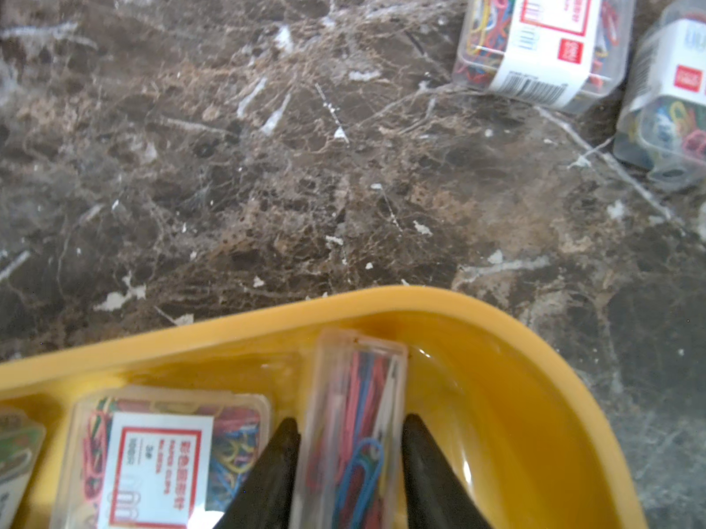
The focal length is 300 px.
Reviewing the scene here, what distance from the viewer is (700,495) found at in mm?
123

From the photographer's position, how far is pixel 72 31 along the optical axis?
0.518ft

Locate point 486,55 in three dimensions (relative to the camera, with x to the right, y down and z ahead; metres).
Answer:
(0.059, -0.086, 0.130)

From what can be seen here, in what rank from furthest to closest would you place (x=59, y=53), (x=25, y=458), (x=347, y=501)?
(x=59, y=53) → (x=25, y=458) → (x=347, y=501)

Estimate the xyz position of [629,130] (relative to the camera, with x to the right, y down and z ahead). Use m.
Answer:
(0.125, -0.057, 0.134)

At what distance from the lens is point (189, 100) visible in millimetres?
151

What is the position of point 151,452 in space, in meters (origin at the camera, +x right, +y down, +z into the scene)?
(-0.069, 0.060, 0.101)

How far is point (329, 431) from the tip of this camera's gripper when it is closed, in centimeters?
1.8

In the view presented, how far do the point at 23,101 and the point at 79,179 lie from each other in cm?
5.4

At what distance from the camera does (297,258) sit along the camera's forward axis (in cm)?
13.8

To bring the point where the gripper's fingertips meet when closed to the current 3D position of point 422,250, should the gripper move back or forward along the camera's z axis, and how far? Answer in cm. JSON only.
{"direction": "forward", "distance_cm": 4.3}

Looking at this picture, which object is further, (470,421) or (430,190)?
(430,190)

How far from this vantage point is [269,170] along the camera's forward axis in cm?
14.5

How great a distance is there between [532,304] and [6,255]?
0.813ft

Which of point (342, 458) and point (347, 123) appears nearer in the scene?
point (342, 458)

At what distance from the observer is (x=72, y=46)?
0.16 meters

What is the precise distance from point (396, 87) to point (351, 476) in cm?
15.6

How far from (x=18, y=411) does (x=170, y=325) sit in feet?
0.21

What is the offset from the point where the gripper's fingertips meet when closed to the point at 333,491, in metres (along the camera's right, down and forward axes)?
(-0.005, 0.005, -0.018)

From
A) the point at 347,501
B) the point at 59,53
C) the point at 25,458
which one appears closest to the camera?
the point at 347,501

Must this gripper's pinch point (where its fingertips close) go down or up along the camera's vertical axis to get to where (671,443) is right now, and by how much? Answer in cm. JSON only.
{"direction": "down", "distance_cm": 2.0}

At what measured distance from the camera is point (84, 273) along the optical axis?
0.455 ft

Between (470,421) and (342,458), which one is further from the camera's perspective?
(470,421)

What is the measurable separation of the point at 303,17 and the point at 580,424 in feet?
0.65

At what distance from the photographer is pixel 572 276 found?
136 mm

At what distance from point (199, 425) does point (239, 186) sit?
0.318 ft

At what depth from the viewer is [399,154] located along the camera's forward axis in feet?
0.48
